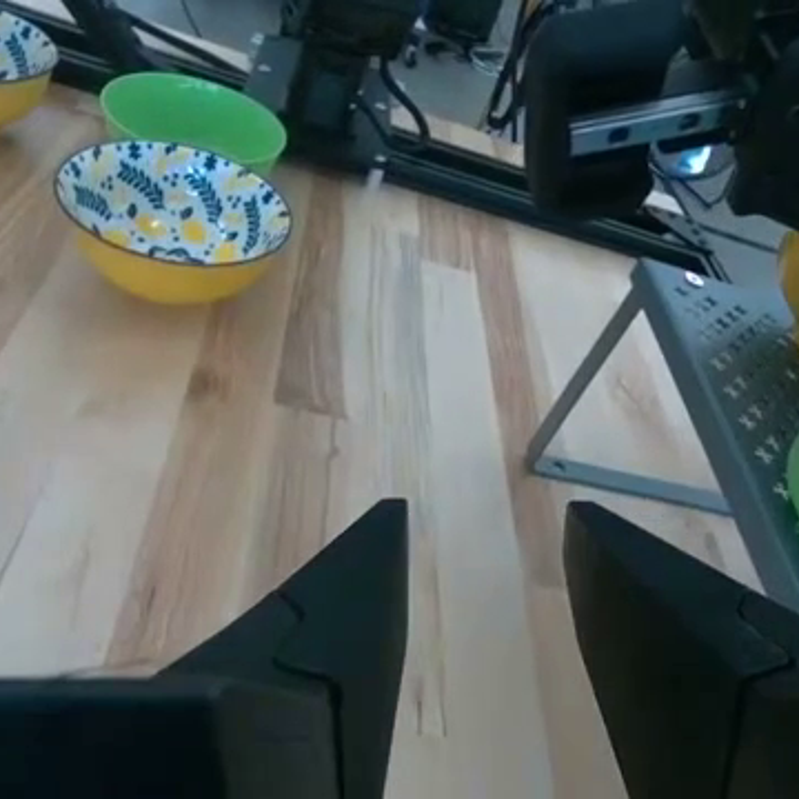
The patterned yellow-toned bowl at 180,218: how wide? 4.5 in
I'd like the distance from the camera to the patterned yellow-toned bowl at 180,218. 17.1 in
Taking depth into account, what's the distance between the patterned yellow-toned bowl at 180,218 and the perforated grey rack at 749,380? 12.9 in
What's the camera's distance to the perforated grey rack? 11.1 in
